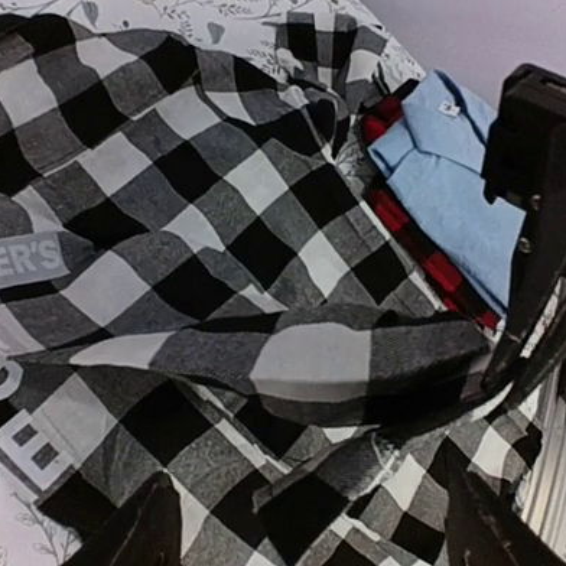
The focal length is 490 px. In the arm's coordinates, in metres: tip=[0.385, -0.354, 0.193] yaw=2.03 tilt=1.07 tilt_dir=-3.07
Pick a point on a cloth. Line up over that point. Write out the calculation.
Cloth: pixel (428, 156)
Where the gripper would land: (122, 483)
Gap right in the picture ≈ 0.215 m
Gap up in the picture ≈ 0.280 m
Picture right, in the arm's axes = (cos(yaw), sin(yaw)) = (cos(2.03), sin(2.03)) = (-0.443, 0.896)
Picture up, in the arm's axes = (-sin(yaw), cos(yaw)) = (-0.896, -0.443)
Move = gap right × picture right + gap up × picture up = 0.215 × (-0.443, 0.896) + 0.280 × (-0.896, -0.443) = (-0.346, 0.069) m
New position = tip + move = (0.385, -0.354) + (-0.346, 0.069) = (0.039, -0.285) m
Length of the move = √((-0.346)² + 0.069²) = 0.353 m
Lined up already (within 0.02 m)? 0.353 ≥ 0.02, so no
